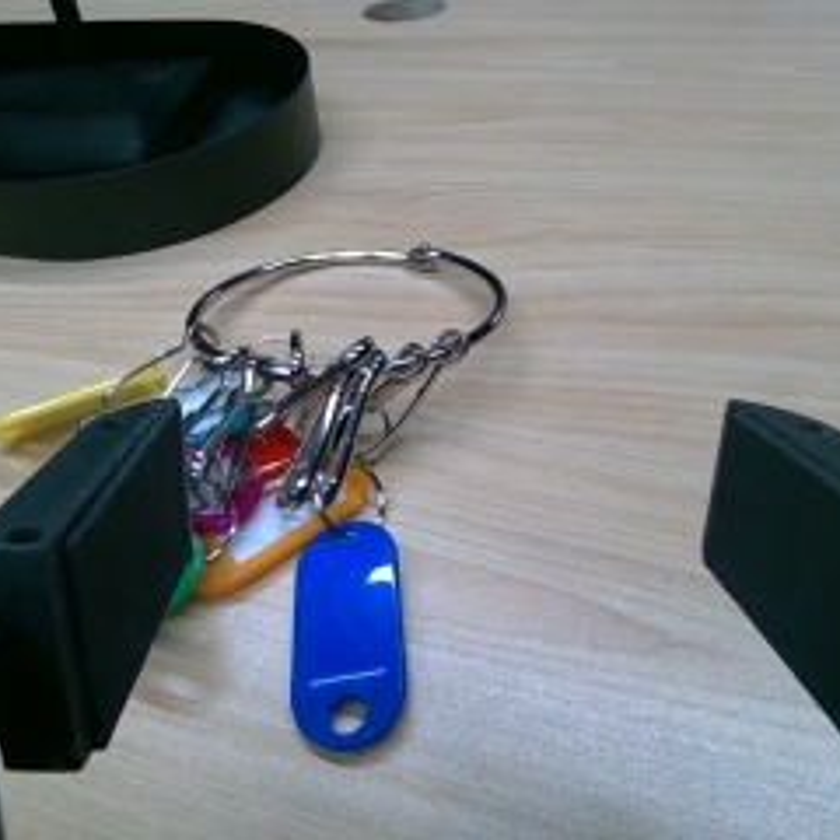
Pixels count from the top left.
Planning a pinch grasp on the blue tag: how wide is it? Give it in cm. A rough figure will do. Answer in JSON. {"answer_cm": 2}
